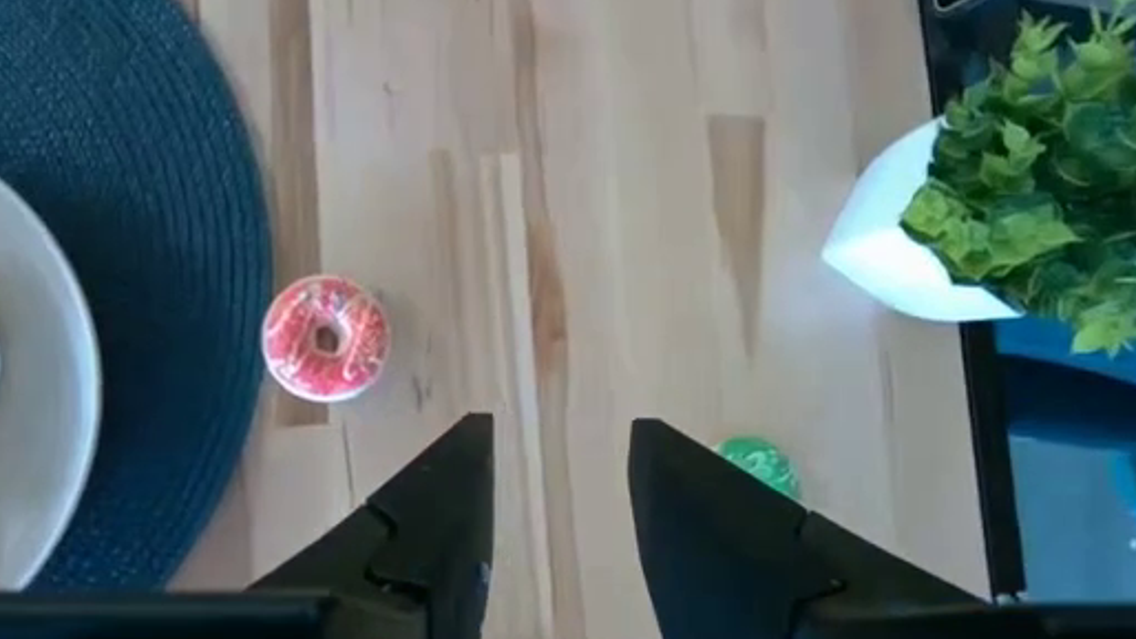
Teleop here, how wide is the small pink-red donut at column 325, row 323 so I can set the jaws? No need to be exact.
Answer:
2 in.
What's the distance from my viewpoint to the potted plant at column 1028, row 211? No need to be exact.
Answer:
9 in.
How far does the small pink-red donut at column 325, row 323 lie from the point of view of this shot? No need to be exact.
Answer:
11 in.
